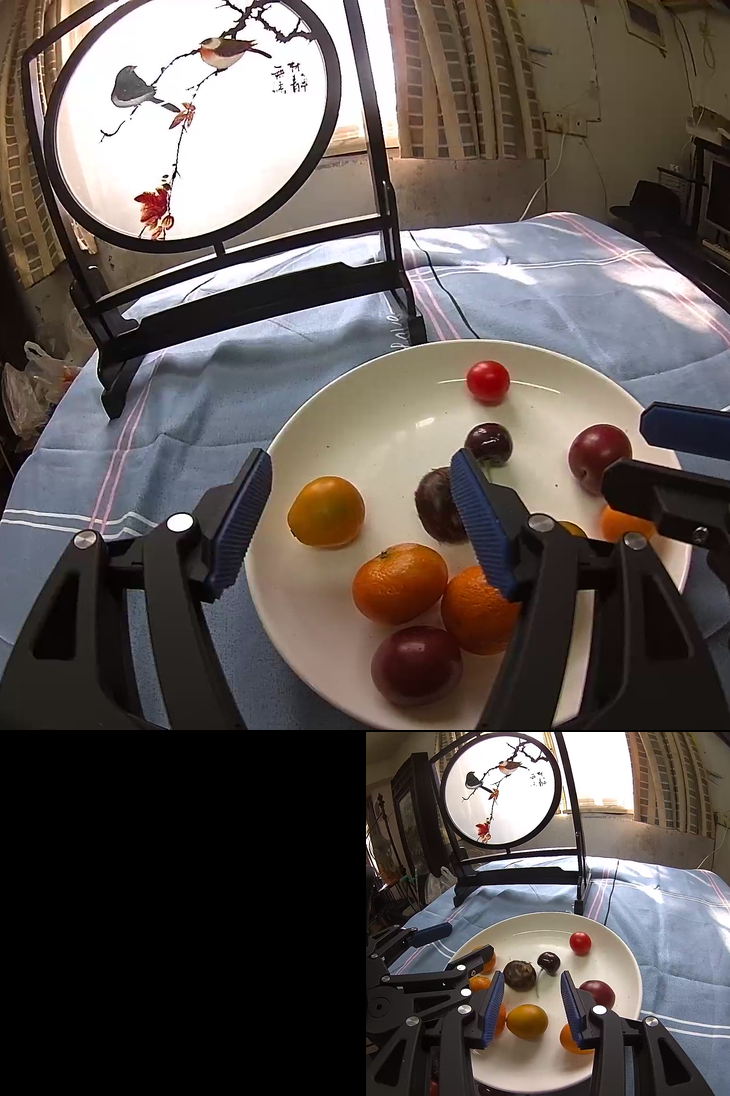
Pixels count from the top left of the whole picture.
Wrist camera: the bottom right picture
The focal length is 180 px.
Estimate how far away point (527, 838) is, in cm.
35.3
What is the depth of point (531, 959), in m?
0.26
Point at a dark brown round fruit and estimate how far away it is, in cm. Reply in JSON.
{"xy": [519, 974], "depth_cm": 21.7}
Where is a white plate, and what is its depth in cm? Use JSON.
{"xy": [628, 953], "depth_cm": 19.5}
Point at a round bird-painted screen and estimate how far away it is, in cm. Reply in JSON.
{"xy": [502, 790], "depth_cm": 29.2}
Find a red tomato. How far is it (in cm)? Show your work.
Position in the image: (580, 942)
Opposite edges: (580, 931), (580, 956)
Apparent size = 956 − 931 = 25 px
Actual size ≈ 3.5 cm
Depth = focal length × actual size ÷ apparent size = 180 × 3.5 ÷ 25 = 25.2 cm
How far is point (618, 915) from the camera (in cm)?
30.5
